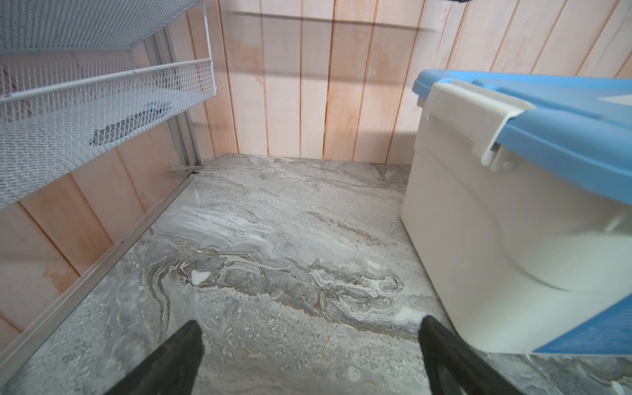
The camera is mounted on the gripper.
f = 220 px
end effector to the white latch axial (cm): 10.2
sideways alignment to the white latch (cm): right by 11.6
